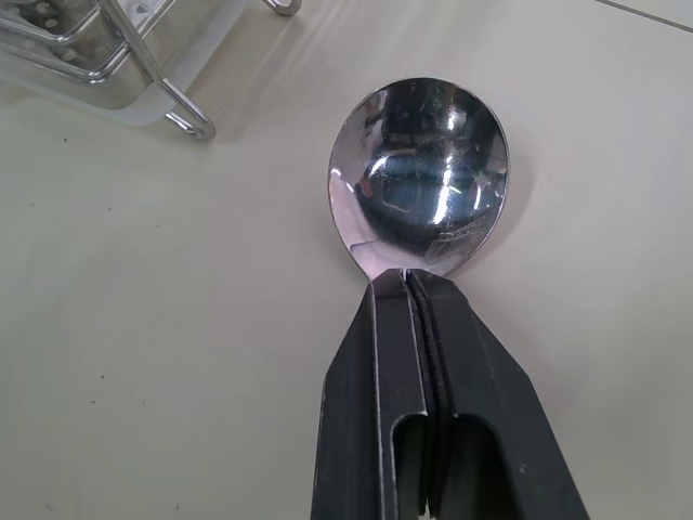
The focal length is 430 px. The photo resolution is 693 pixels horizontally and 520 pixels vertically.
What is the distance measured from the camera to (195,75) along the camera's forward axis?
4.75 inches

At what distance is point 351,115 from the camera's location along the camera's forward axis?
0.106 m

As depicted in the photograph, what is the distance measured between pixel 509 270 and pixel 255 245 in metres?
0.066

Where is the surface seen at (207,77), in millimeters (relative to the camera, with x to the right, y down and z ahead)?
(-44, -61, 141)

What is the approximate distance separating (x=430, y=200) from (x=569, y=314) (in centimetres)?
4.2

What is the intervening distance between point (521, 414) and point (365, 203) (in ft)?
0.210

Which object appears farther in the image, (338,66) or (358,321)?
(338,66)

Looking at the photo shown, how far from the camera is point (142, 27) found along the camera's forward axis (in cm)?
10.1

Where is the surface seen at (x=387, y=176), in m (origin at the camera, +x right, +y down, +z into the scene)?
(0.012, -0.021, 0.106)

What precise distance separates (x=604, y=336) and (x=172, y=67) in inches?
5.00

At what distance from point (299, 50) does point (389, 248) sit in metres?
0.081

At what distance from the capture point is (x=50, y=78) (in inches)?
4.28

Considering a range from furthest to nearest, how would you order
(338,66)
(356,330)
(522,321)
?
1. (338,66)
2. (522,321)
3. (356,330)

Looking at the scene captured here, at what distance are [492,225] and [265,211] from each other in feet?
0.197

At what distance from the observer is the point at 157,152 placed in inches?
5.13

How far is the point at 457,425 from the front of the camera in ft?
0.187

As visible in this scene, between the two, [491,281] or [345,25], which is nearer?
[491,281]

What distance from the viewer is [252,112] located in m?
0.133

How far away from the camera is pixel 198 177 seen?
12.6cm

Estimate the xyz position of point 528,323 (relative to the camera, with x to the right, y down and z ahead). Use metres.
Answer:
(0.044, 0.015, 0.100)

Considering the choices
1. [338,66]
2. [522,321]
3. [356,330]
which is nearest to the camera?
[356,330]

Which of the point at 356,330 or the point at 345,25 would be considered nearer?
the point at 356,330

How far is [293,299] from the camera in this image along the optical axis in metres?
0.108
